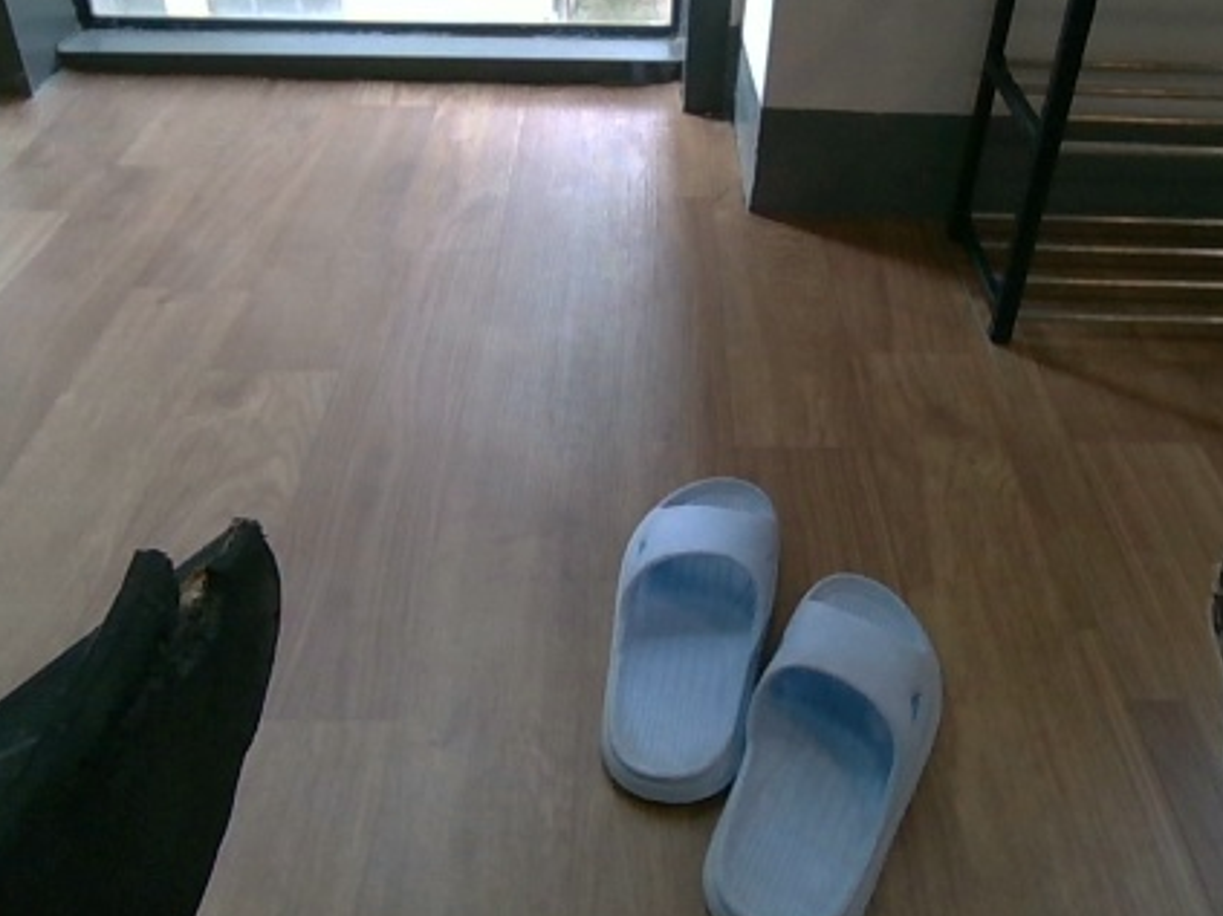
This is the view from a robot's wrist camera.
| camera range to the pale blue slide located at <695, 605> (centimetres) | 70.0 |
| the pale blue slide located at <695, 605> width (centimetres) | 8.7 |
